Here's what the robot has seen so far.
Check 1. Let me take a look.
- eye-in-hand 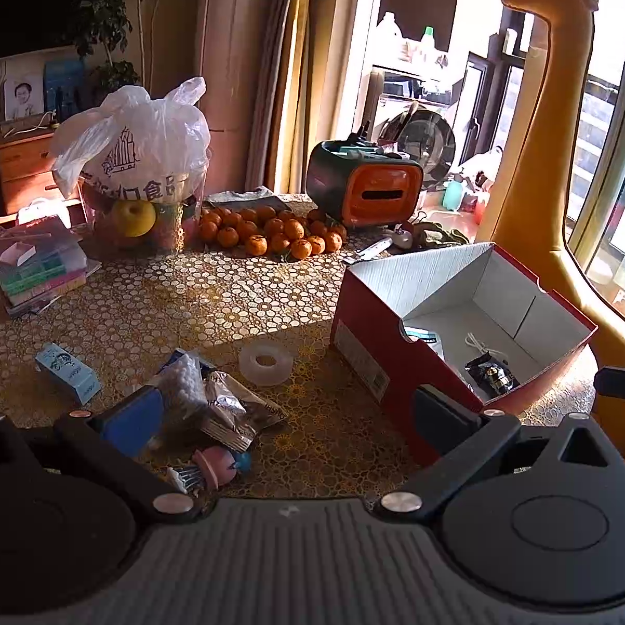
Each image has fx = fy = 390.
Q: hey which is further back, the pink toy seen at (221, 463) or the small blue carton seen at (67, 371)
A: small blue carton
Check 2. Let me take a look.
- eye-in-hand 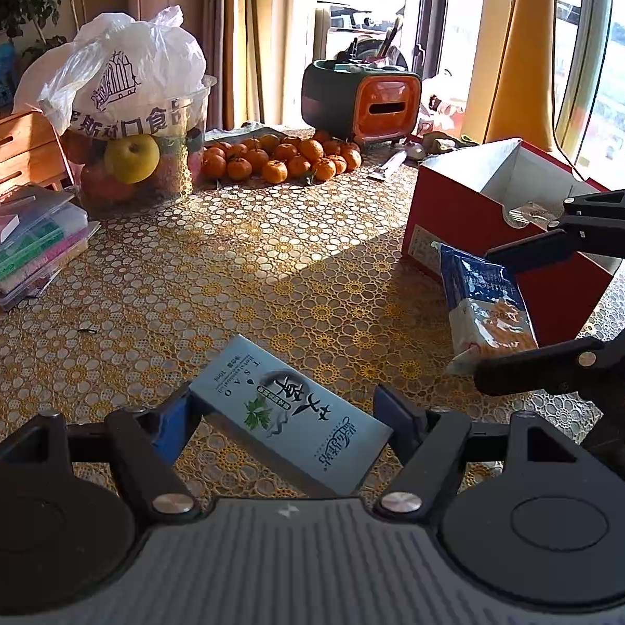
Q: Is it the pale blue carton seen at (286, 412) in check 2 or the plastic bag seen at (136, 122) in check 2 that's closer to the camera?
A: pale blue carton
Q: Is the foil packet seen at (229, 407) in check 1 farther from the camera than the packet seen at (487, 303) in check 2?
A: yes
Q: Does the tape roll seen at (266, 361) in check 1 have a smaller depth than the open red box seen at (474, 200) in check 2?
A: no
